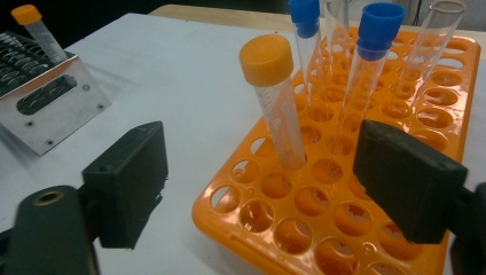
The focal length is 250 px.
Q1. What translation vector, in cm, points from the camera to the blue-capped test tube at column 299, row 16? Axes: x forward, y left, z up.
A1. (13.6, -3.1, 6.6)

